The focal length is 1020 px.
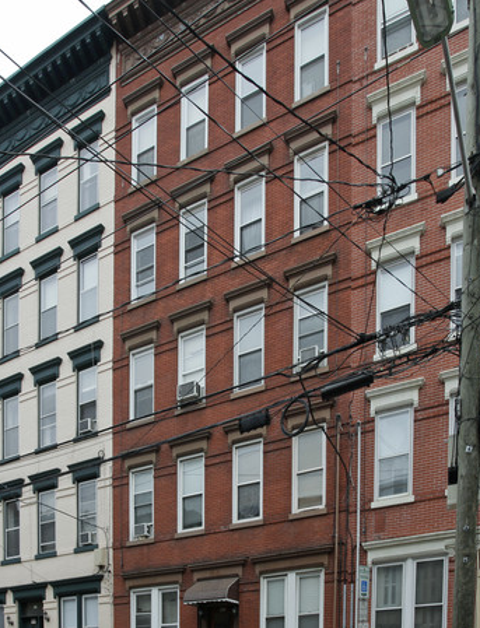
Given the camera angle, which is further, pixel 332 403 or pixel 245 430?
pixel 332 403

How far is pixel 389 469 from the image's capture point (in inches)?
824

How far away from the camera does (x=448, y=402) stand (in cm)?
2008

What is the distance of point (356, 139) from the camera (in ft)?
73.5

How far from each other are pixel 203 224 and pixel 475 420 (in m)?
14.0

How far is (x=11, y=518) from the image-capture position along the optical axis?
31592mm

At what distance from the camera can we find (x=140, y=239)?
27.9 meters

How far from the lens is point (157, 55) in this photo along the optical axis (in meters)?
27.8

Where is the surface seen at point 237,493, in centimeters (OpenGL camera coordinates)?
(-7, -417, -2396)

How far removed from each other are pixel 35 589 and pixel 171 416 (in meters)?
7.81

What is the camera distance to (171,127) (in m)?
27.3

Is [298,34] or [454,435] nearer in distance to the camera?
[454,435]

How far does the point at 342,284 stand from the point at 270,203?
10.2ft

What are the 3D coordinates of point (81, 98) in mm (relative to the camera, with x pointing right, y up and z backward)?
(-4731, 6448, -30357)

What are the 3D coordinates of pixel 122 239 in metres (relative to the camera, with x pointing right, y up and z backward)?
(-3.27, 2.07, -28.35)

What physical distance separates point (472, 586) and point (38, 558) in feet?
65.1

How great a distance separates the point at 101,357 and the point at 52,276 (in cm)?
393

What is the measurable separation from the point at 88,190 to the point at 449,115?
1273cm

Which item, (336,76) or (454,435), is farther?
(336,76)

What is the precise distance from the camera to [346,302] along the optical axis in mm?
22172

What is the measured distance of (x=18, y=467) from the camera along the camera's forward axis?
31.2 meters
